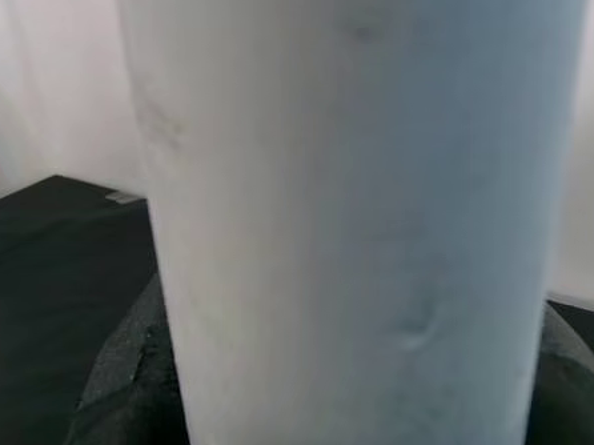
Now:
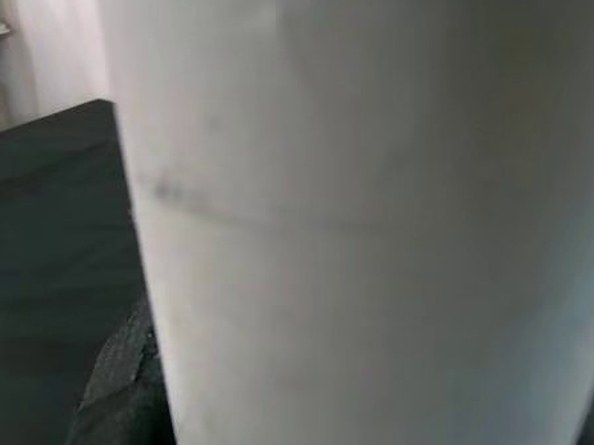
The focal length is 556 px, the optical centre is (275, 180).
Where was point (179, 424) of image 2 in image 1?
out of view
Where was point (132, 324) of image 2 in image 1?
on the gripper
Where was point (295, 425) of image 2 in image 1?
out of view
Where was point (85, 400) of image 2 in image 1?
on the gripper
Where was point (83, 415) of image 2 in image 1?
on the gripper
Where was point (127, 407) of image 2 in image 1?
on the gripper
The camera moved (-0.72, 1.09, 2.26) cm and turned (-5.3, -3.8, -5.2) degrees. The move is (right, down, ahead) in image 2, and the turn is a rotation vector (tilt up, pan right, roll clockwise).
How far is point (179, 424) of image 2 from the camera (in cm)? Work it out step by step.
Same point in image 1: out of view, so can't triangulate
Depth ≈ 6.9 cm
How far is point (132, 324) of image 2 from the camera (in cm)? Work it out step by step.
Same point in image 1: it moves with the camera, so can't triangulate
Depth ≈ 8.3 cm
